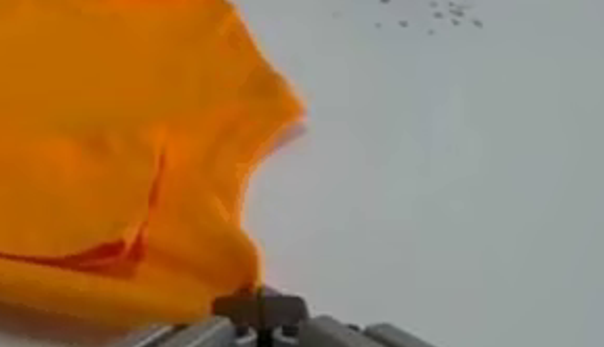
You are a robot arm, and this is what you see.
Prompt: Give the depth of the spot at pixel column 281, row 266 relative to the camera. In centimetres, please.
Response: approximately 28.3 cm

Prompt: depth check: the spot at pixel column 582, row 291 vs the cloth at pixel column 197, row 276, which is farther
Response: the spot at pixel column 582, row 291

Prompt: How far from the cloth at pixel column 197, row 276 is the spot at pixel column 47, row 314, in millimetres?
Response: approximately 58 mm

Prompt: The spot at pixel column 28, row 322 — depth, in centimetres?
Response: approximately 23.6 cm

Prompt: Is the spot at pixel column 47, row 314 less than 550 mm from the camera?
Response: yes

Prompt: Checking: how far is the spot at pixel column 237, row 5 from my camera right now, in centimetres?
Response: approximately 46.9 cm

